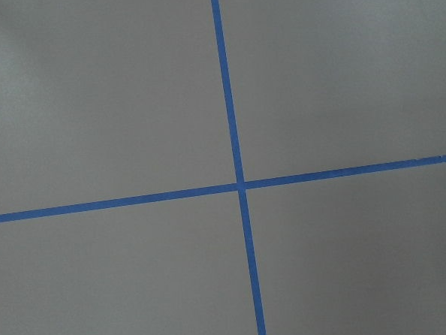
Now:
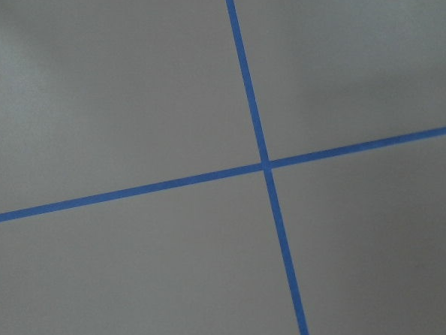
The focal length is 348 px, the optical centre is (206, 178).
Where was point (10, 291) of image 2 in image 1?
out of view
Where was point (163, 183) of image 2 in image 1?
[142, 197]
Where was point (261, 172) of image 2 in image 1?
[236, 192]
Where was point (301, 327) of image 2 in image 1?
out of view
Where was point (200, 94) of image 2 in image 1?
[183, 113]
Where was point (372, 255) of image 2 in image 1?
[333, 275]
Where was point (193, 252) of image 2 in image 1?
[167, 264]
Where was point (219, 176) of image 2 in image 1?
[196, 194]
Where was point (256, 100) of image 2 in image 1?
[236, 123]
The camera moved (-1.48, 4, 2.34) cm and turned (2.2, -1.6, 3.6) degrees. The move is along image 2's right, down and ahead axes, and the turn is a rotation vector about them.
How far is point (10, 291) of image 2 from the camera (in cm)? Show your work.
Match in image 1: out of view, so can't triangulate
Depth ~ 42.5 cm
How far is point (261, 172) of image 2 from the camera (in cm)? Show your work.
Match in image 1: (236, 192)
Lens distortion: small
Corrected for the turn = (236, 192) rotated by (-2.2, 1.6, -3.6) degrees = (247, 203)
Disparity in y = 203 - 172 = 31 px
Pixels from centre = 203 - 178 = 25 px
Depth = (focal length * move down - pixels from centre * move ahead) / disparity = (348 * 4 - 25 * 2.34) / 31 = (1392 - 58.5) / 31 = 1333.5 / 31 = 43.0 cm
